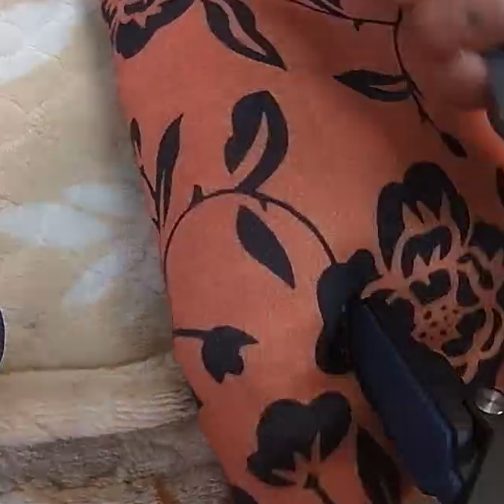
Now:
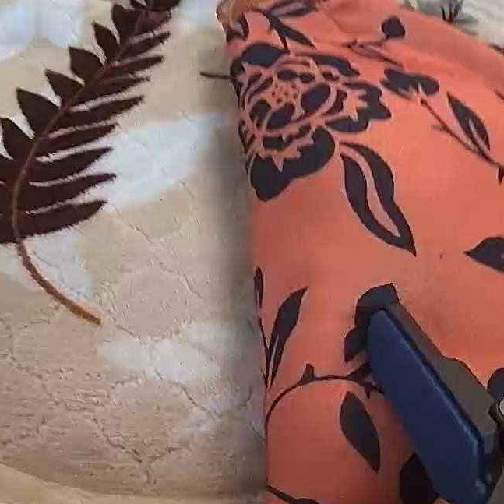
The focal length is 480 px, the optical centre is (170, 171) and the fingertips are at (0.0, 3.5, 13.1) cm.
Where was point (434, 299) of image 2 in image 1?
[309, 116]
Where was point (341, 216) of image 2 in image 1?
[206, 45]
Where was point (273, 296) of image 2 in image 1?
[152, 138]
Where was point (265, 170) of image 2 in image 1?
[129, 32]
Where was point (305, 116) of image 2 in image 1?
out of view
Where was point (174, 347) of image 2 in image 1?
[59, 212]
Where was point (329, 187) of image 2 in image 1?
[192, 25]
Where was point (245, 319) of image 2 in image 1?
[129, 181]
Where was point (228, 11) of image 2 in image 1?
out of view
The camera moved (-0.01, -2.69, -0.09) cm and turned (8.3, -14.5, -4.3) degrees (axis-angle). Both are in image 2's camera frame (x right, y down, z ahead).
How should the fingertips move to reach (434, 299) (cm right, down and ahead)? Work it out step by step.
Match in image 1: (309, 116)
Lens distortion: too large to triangulate
Estimated depth ≈ 11.6 cm
Right of the camera ≈ 7.4 cm
Down from the camera ≈ 3.6 cm
Offset = (right, down, depth) − fingertips = (7.4, 3.6, 11.6) − (0.0, 3.5, 13.1) = (7.4, 0.1, -1.5) cm
Would the fingertips close on that exact spot? no
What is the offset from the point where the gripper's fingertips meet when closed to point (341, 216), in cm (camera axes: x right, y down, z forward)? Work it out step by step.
Match in image 1: (206, 45)
Lens distortion: small
Without the rotation = (206, 45) rotated by (-8.3, 14.5, 4.3) degrees = (338, 120)
Parallax in y = 120 − 216 = -96 px
Pixels from centre = 120 − 171 = -51 px
Depth = (focal length × move down − pixels from centre × move ahead) / parallax = (480 × (-2.69) − (-51) × (-0.09)) / (-96) = (-1291.2 − 4.59) / (-96) = -1295.79 / (-96) = 13.5 cm
Right of the camera ≈ 5.0 cm
Down from the camera ≈ 1.3 cm
Offset = (right, down, depth) − fingertips = (5.0, 1.3, 13.5) − (0.0, 3.5, 13.1) = (5.0, -2.2, 0.4) cm
Would the fingertips close on that exact spot? no
